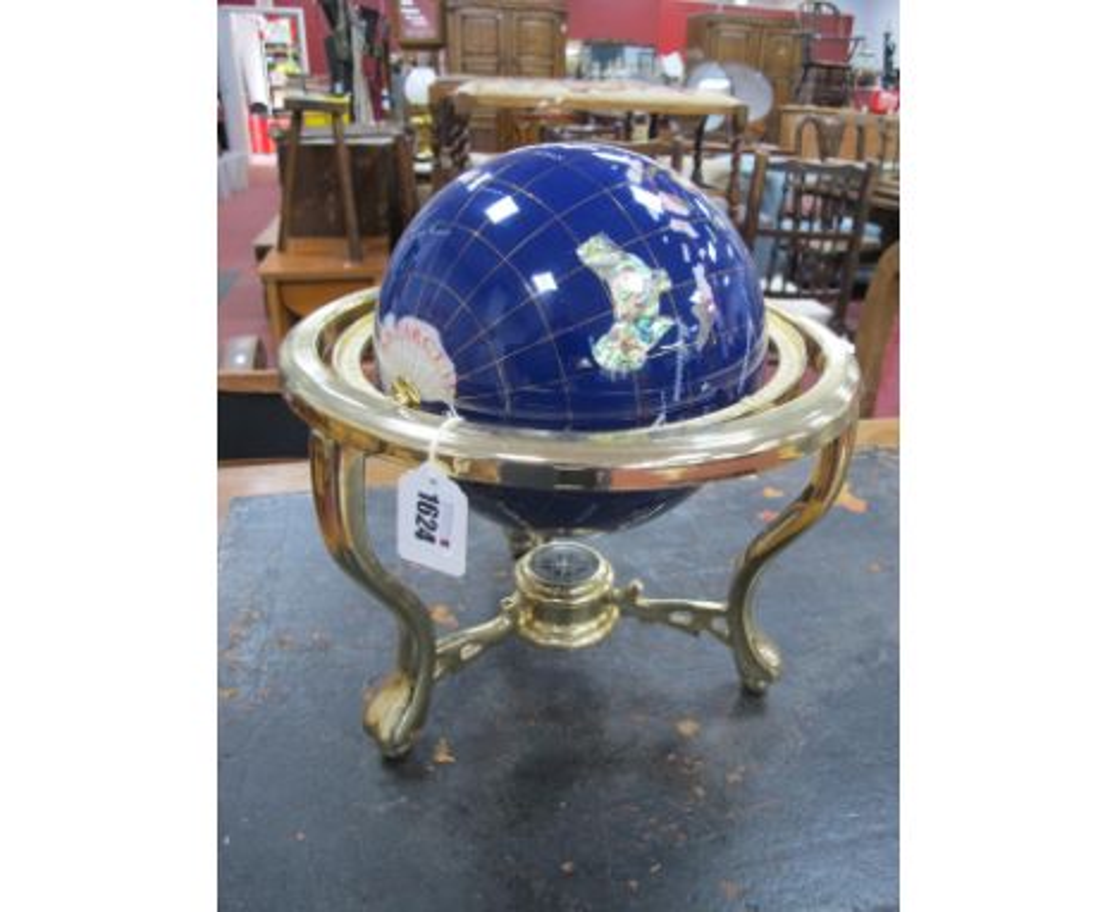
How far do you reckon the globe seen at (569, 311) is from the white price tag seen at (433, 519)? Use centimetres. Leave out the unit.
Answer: 13.4
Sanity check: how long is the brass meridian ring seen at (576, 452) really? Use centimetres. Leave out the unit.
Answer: 29.9
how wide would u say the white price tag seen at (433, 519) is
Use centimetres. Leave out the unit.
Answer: 4.0
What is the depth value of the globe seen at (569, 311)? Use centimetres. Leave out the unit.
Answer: 56.8
